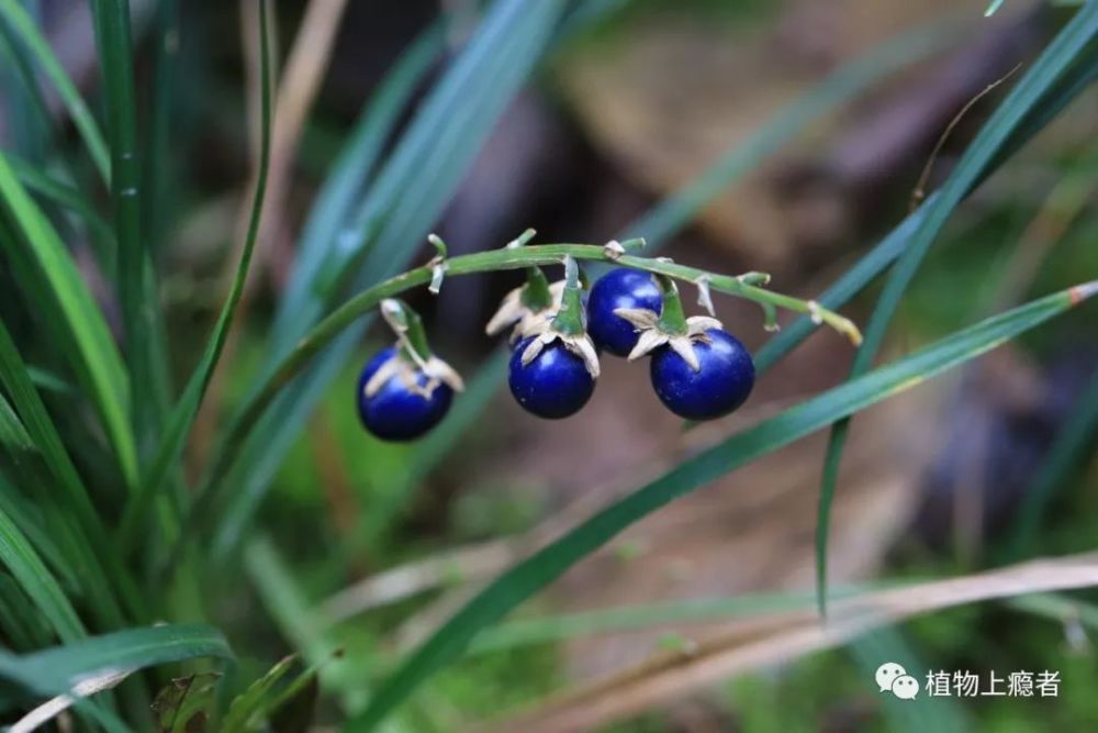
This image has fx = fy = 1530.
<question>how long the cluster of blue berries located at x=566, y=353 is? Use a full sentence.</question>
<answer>The longest side of the cluster of blue berries located at x=566, y=353 is approximately 2.6 centimetres.</answer>
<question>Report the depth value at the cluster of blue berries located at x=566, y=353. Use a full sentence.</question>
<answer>The cluster of blue berries located at x=566, y=353 sits 10.6 centimetres from the camera.</answer>
